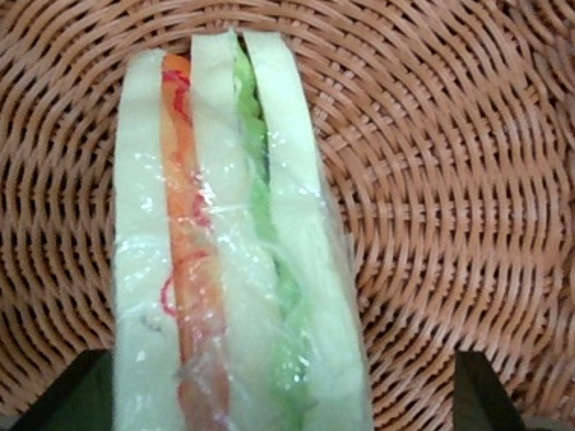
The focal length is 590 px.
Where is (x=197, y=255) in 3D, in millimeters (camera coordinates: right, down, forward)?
(-19, 8, 126)

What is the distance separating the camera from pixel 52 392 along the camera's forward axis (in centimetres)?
13.7

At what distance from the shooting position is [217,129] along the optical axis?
14.3 centimetres

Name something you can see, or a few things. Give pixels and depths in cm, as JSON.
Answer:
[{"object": "sandwich", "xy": [229, 269], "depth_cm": 12.5}, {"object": "reddish-brown wicker basket", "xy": [525, 117], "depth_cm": 18.6}]

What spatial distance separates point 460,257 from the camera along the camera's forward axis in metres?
0.191

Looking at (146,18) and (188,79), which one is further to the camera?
(146,18)

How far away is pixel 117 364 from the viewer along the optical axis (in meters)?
0.120

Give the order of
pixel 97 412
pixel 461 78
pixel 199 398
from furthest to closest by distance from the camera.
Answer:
1. pixel 461 78
2. pixel 97 412
3. pixel 199 398

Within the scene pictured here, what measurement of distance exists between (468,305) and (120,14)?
148mm

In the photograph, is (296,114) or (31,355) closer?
(296,114)

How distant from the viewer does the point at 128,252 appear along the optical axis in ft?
0.423

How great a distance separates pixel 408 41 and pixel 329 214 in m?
0.075

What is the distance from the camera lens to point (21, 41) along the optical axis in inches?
7.54

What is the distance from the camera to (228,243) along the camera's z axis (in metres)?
0.128

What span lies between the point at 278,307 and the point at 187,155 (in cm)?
4.2

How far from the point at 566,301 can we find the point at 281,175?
0.380 feet

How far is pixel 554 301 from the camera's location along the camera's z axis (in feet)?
0.637

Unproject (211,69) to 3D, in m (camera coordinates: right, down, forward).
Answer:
(-0.020, -0.040, 0.159)
